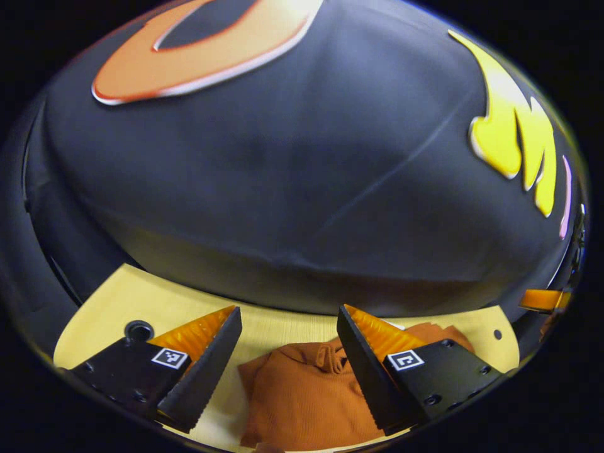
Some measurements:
Question: Please identify which of the spot at (366, 253) and the spot at (318, 96) is nearest the camera.
(A) the spot at (366, 253) (B) the spot at (318, 96)
Answer: (B)

Question: Estimate the real-world distance between the spot at (401, 177) and the spot at (399, 118).
(A) 1 cm (B) 3 cm (C) 2 cm (D) 5 cm
Answer: (D)

Question: Checking: how far is the spot at (399, 118) from my camera right now?
(A) 11 cm (B) 18 cm (C) 7 cm (D) 30 cm
Answer: (A)

Question: What is the direct line distance between the spot at (318, 96) and the spot at (318, 138)?
(A) 3 cm (B) 6 cm
Answer: (A)

Question: Between the spot at (195, 356) and the spot at (424, 136), what's the distance?
(A) 12 cm (B) 3 cm (C) 6 cm (D) 21 cm
Answer: (D)

